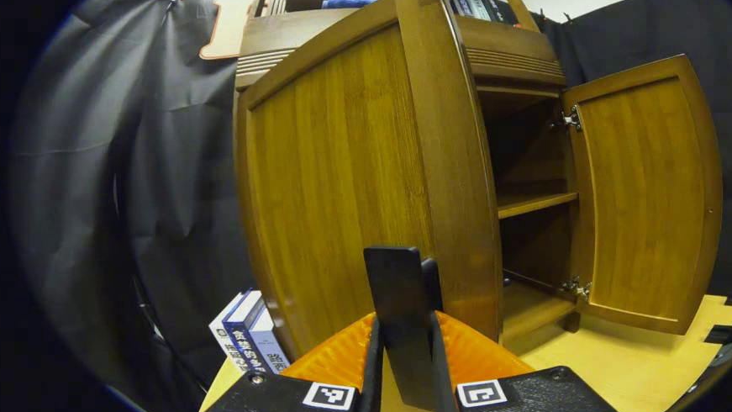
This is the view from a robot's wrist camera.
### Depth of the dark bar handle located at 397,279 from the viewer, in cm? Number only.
11.4

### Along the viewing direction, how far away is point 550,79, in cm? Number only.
31.8

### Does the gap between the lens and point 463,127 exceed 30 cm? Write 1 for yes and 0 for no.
0

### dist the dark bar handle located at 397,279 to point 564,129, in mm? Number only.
447

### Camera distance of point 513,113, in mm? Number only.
489

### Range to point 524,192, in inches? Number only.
19.7

